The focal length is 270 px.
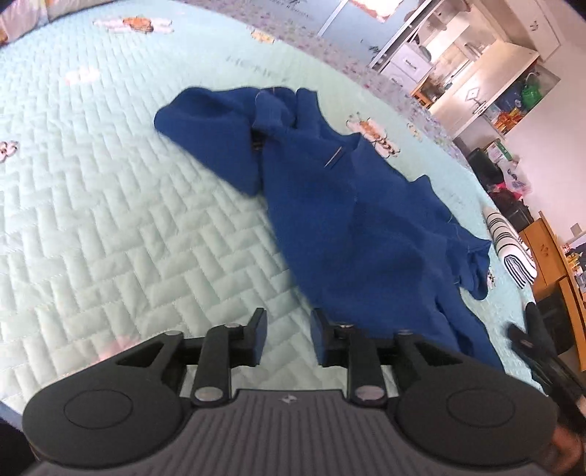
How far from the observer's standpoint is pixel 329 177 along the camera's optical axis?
0.751 feet

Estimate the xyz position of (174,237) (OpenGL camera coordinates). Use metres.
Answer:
(-0.083, 0.008, -0.187)

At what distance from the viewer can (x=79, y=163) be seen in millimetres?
170

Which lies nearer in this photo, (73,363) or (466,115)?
(73,363)

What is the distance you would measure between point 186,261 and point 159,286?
27mm

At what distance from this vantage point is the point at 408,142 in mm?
671

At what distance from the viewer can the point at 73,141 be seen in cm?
17.5

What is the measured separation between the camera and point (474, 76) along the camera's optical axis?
214.7 centimetres

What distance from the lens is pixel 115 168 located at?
0.617ft

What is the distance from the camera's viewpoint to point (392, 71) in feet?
6.367

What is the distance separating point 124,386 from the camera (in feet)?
0.182

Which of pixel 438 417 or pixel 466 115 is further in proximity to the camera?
pixel 466 115

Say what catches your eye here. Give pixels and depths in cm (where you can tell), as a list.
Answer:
- folded striped cloth (513, 249): 58.2 cm
- dark blue sweater (366, 220)
- mint quilted bedspread (128, 220): 17.3 cm

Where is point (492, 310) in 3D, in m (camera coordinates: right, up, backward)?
(0.406, -0.123, -0.419)

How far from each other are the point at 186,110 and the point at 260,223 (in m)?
0.158

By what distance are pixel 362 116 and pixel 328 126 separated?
239 millimetres

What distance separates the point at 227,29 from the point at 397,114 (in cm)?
62.8

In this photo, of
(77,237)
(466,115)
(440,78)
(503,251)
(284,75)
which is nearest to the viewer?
(77,237)
